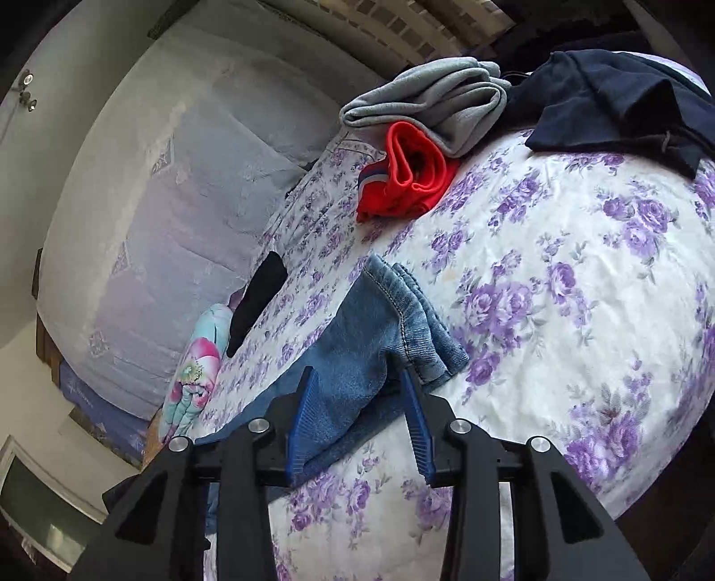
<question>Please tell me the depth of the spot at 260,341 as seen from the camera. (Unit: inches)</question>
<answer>21.3</answer>
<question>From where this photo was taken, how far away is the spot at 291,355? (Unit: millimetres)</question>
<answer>357</answer>
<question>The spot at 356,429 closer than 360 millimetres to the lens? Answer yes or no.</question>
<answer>yes</answer>
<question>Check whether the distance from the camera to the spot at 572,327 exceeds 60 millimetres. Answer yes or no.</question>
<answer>yes</answer>
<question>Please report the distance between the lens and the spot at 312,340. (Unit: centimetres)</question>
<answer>31.6</answer>
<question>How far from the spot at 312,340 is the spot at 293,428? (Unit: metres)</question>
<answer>0.240</answer>
